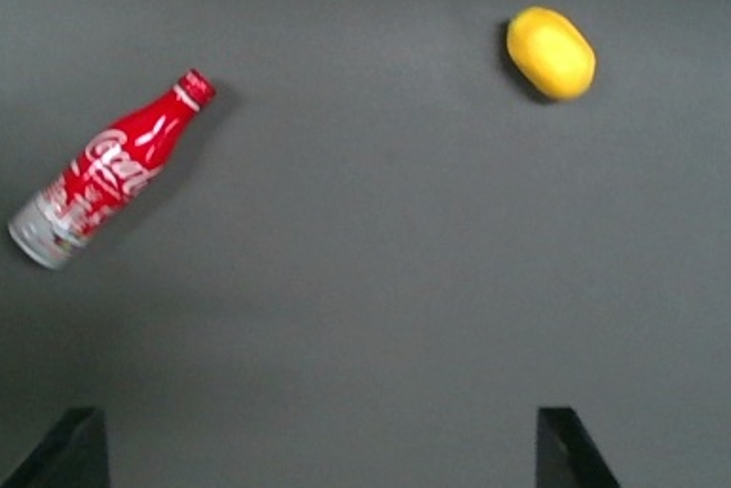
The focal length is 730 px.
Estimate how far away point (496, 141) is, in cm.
63.1
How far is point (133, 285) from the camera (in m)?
0.615
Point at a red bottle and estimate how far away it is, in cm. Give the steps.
Location: (109, 171)
Endpoints: (27, 254), (204, 77)
Span in the image = √((204 - 27)² + (254 - 77)²) = 250 px
Physical span ≈ 19.9 cm
Distance = focal length · physical span / span in the image = 730 · 19.9 / 250 = 58.1 cm
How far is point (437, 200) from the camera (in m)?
0.630
